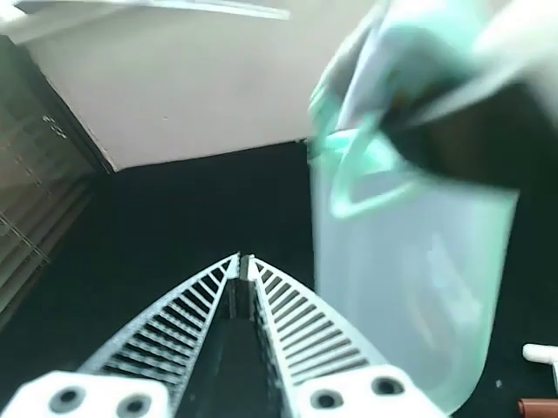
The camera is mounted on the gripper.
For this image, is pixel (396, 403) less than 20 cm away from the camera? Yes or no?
yes
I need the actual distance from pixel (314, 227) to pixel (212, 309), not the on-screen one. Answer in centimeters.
31.3
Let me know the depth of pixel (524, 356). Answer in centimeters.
28.4
